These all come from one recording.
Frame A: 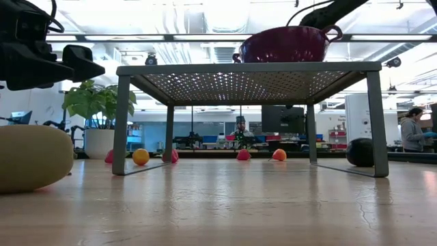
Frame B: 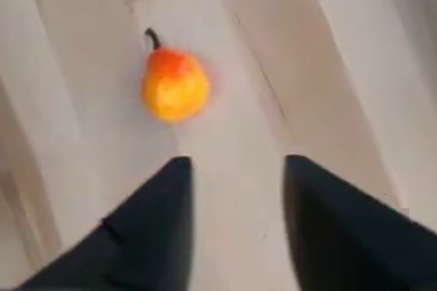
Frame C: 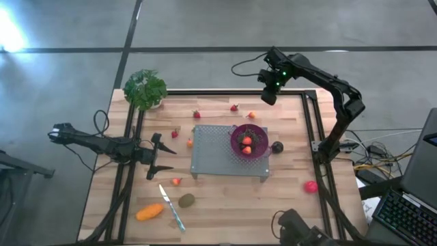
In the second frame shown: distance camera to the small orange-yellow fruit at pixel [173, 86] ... 9.3 in
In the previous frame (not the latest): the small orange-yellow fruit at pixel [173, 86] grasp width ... 1.2 in
